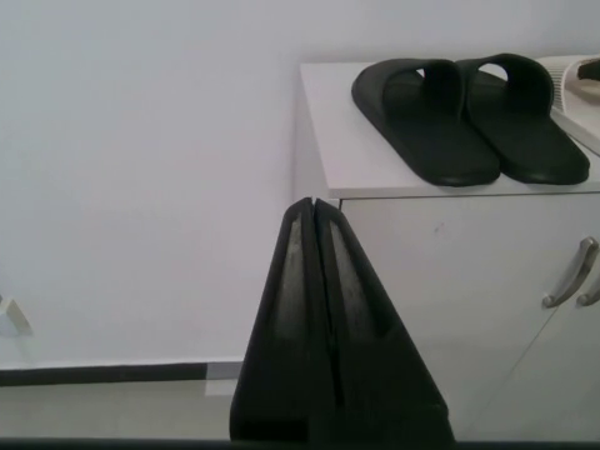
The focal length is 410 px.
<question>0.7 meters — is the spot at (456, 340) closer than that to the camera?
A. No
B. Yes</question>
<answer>B. Yes</answer>
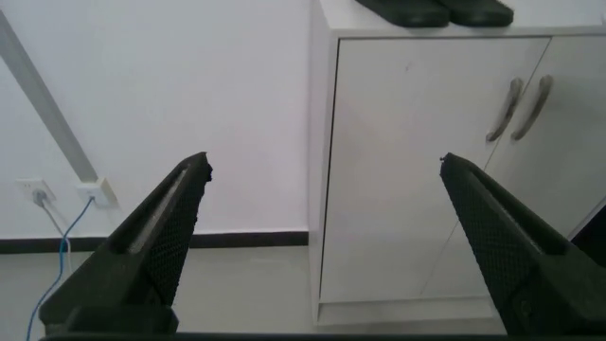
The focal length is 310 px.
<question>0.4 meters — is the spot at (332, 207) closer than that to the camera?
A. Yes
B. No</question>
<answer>B. No</answer>
